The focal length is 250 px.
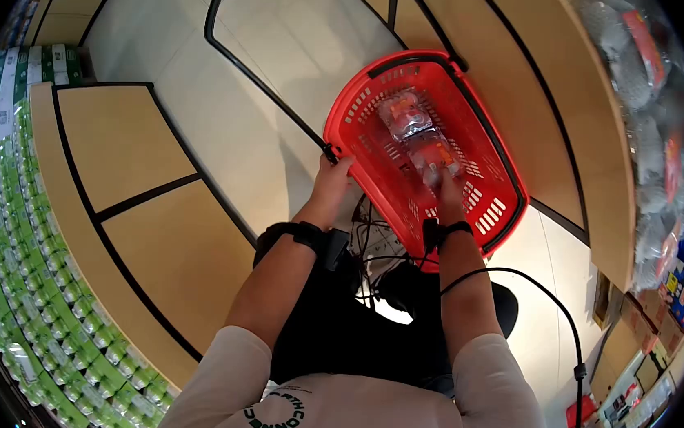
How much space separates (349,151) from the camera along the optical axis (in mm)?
503

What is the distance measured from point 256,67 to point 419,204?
28.96 inches

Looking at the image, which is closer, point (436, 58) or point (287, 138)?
point (436, 58)

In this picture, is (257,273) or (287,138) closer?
(257,273)

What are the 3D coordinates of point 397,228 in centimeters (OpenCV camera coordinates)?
(11.8, 3.0, 52.2)

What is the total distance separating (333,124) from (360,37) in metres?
0.474

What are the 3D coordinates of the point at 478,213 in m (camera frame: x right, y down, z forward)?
(0.369, -0.002, 0.607)

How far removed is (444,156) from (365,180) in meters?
0.239

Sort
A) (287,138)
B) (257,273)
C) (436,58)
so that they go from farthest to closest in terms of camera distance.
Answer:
(287,138)
(436,58)
(257,273)

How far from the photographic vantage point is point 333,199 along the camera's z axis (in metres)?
0.434

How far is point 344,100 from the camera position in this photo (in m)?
0.457

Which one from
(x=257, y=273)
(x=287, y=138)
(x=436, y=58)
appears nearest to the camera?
(x=257, y=273)

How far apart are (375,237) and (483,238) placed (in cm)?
42.7

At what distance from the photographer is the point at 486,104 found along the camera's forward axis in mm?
404

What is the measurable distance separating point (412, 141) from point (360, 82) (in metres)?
0.325

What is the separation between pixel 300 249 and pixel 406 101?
46.4 cm

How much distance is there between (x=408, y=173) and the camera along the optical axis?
2.691 feet

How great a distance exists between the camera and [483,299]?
32.8cm

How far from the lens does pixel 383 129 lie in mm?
780

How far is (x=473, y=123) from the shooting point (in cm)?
46.9

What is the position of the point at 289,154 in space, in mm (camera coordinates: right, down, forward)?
(-189, -214, 873)

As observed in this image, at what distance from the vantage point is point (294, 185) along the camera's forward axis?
902 mm
